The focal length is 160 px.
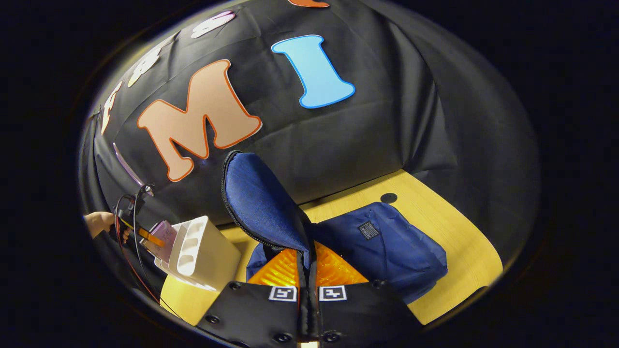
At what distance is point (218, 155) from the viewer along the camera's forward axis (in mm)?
433

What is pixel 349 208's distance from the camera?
1.716ft

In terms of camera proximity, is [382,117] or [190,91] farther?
[382,117]

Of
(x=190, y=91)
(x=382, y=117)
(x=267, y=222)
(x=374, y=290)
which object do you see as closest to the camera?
(x=374, y=290)

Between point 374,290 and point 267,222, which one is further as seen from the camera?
point 267,222

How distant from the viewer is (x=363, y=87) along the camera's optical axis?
1.257ft

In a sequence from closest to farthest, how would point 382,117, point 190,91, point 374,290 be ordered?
point 374,290 < point 190,91 < point 382,117

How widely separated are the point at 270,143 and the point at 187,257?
472 millimetres

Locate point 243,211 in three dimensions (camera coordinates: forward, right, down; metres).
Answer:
(0.115, -0.047, 0.020)

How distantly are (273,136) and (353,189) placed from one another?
1.229 ft

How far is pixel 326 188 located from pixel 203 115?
510mm

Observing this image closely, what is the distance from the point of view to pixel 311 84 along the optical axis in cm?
36.6

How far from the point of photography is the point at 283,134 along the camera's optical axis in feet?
1.473

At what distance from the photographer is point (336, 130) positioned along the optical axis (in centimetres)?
46.7

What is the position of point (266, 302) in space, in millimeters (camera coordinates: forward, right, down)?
(57, -18, 63)

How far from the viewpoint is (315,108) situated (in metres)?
0.416

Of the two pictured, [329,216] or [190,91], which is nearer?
[190,91]

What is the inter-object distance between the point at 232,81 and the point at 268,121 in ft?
0.607

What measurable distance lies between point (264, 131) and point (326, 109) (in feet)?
0.658

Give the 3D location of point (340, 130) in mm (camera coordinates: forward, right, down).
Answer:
(467, 115, -214)

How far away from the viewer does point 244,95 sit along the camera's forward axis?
0.353m

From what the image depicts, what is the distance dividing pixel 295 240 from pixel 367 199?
0.473m

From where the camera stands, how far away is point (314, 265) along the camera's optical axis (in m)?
0.100
